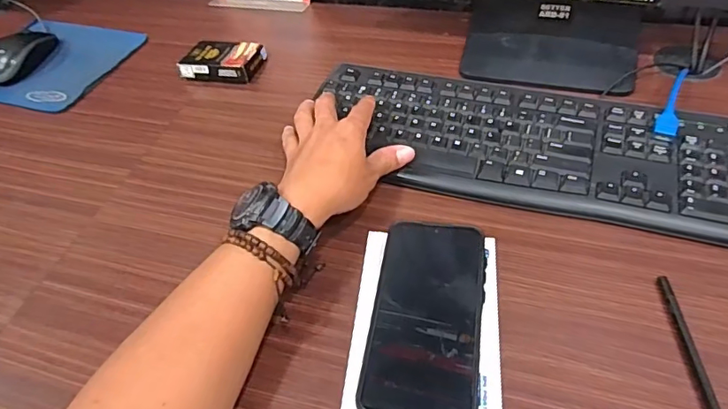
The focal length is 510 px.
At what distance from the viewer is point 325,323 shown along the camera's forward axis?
1.300ft

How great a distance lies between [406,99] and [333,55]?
154mm

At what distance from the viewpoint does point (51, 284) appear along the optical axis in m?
0.440

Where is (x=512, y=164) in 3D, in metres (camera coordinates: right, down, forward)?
(0.135, -0.036, 0.456)

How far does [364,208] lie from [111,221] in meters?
0.244

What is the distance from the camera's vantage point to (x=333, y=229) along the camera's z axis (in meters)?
0.454

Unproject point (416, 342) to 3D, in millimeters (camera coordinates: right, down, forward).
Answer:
(37, 98, 361)

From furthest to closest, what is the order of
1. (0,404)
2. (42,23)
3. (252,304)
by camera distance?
(42,23)
(0,404)
(252,304)

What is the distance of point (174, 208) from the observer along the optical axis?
0.494 metres

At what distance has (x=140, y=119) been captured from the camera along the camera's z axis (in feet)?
1.924

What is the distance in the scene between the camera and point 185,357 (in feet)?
1.039

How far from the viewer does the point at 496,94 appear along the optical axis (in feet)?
1.708

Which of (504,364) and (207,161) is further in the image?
(207,161)

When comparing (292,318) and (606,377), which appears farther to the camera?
(292,318)

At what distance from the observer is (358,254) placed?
43.0 cm

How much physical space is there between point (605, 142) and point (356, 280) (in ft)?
0.863

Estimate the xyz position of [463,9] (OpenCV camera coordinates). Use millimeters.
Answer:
(141, -275, 705)

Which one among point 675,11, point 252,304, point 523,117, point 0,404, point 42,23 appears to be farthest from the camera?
point 42,23

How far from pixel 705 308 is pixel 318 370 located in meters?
0.288

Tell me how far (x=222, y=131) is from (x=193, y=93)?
0.091m

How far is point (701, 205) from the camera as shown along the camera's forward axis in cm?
41.0

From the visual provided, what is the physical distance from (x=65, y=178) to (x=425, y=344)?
409mm

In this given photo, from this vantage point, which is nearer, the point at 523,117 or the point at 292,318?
the point at 292,318
